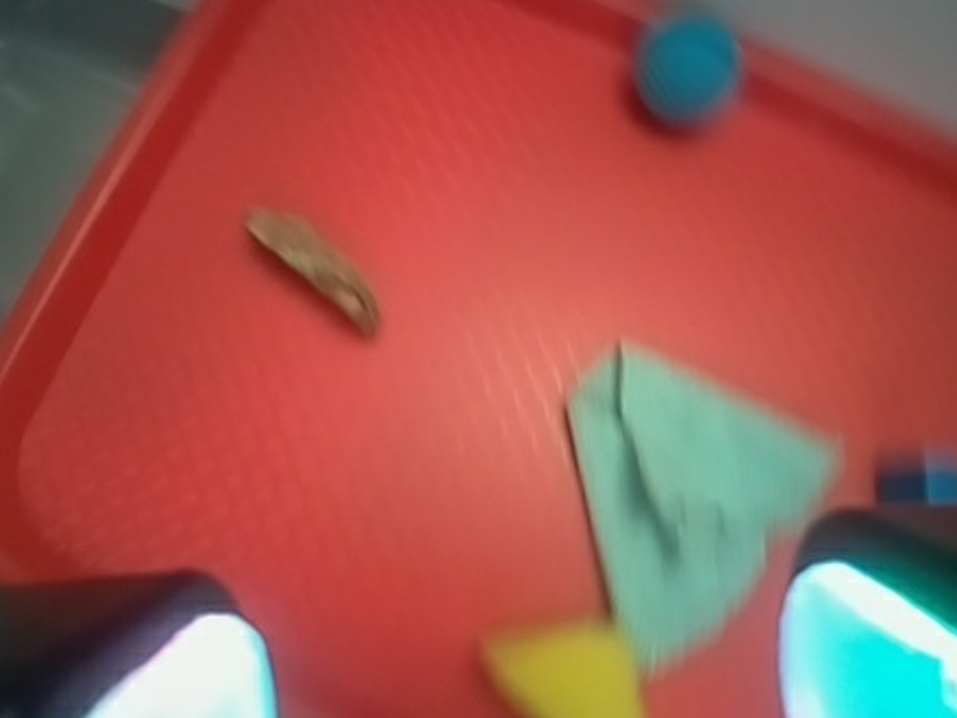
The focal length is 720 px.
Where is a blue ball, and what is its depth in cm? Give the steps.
Position in the image: (688, 53)
Opposite edges: (688, 16), (688, 125)
Span in pixels = 125 - 16 = 109 px
Real span: about 4.0 cm
Depth = focal length * real span / span in pixels = 720 * 4.0 / 109 = 26.4 cm
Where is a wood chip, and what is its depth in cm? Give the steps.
Position in the image: (288, 236)
Opposite edges: (257, 210), (380, 317)
Span in pixels = sqrt((380 - 257)^2 + (317 - 210)^2) = 163 px
Real span: about 5.8 cm
Depth = focal length * real span / span in pixels = 720 * 5.8 / 163 = 25.6 cm
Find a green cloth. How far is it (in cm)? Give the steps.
Position in the image: (692, 475)
Opposite edges: (574, 448), (759, 571)
Span in pixels = sqrt((759 - 574)^2 + (571 - 448)^2) = 222 px
Real span: about 7.8 cm
Depth = focal length * real span / span in pixels = 720 * 7.8 / 222 = 25.3 cm
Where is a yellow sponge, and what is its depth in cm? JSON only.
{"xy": [566, 677], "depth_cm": 21.9}
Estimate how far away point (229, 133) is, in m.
0.27
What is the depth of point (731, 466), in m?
0.25
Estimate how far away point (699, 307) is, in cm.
27.3
